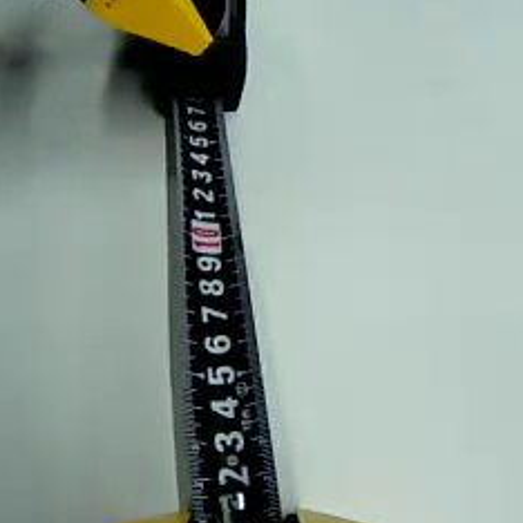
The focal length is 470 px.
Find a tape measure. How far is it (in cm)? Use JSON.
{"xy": [222, 430], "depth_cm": 12.6}
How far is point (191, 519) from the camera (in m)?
0.102
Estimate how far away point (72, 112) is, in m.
0.213
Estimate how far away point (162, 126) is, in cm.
20.5
